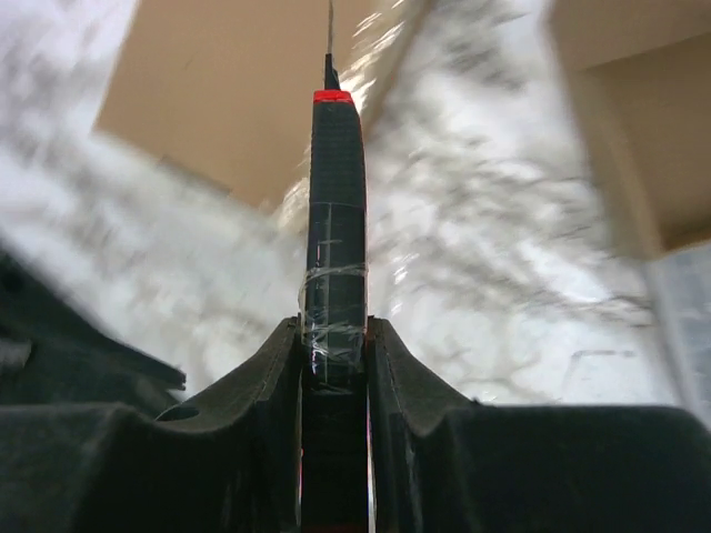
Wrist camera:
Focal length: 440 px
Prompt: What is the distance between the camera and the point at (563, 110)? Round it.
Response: about 32 cm

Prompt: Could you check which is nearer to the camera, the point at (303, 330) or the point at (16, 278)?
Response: the point at (303, 330)

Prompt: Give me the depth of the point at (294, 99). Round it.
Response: about 30 cm

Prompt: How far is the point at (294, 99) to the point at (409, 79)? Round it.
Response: about 10 cm

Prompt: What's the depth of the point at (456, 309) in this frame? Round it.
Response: about 35 cm

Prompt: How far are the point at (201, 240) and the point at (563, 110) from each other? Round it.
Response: about 31 cm

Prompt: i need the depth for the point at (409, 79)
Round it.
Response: about 34 cm

